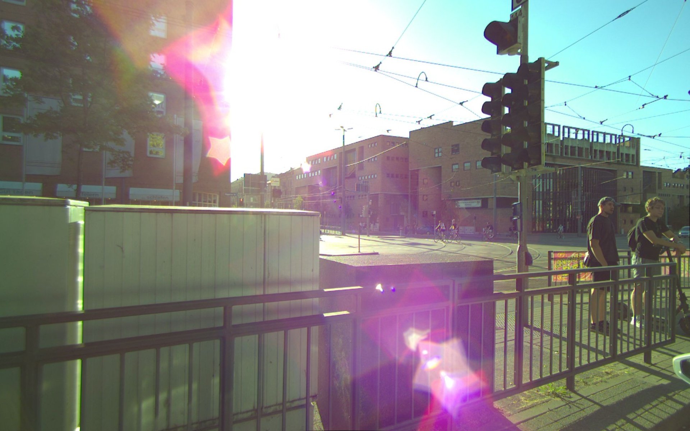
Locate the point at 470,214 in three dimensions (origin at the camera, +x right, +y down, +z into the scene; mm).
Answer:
(22899, -661, 65626)

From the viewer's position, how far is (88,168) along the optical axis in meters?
23.3

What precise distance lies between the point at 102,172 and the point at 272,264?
45.2 ft

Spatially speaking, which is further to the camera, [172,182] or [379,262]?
[172,182]

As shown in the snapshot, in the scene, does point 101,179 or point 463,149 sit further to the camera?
point 463,149

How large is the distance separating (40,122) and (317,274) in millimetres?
10669

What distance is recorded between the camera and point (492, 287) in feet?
28.2

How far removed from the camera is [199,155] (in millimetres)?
26627

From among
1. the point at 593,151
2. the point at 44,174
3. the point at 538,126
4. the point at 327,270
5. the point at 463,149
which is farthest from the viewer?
the point at 593,151

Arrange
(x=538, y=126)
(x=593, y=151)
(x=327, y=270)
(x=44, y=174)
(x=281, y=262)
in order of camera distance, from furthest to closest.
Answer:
(x=593, y=151) → (x=44, y=174) → (x=281, y=262) → (x=327, y=270) → (x=538, y=126)

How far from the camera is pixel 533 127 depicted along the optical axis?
14.5 ft

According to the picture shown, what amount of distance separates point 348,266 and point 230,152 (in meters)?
19.4

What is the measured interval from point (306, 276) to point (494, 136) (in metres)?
6.35

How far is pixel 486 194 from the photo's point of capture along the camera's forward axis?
6348 cm

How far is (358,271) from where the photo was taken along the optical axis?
10.9 m

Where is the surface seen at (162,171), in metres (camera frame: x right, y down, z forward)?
(-13.33, -3.23, 25.43)

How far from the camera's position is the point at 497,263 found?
13.3 metres

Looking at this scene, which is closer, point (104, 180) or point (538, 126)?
point (538, 126)

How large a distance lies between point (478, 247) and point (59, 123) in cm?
2101

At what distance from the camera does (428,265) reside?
41.9ft

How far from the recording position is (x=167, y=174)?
83.9 feet

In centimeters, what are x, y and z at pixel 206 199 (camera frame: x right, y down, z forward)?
(-1136, -145, 2840)

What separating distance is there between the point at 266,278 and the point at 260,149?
24971mm
